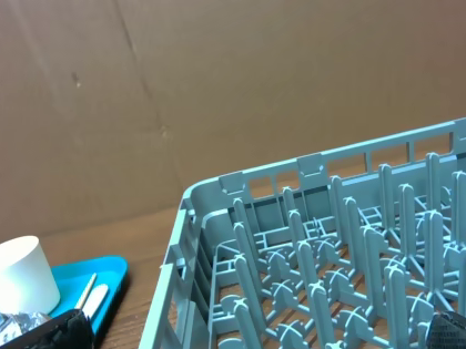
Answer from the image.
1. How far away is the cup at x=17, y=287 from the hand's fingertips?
16.4 inches
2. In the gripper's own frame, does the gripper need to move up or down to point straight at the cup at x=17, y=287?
down
